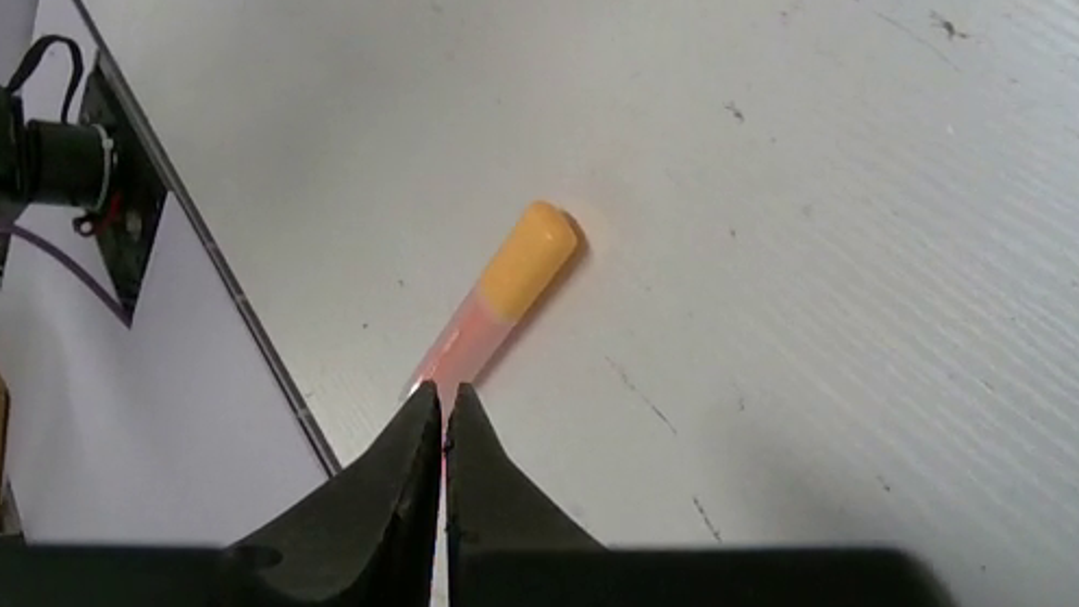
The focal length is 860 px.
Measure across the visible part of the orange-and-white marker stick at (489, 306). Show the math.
True size ≈ 2.1 cm
Edge pixels: (470, 292), (515, 324)
Apparent size = sqrt((515 - 470)^2 + (324 - 292)^2) = 55 px
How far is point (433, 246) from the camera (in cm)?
37.0
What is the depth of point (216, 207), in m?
0.536
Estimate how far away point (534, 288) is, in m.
0.306
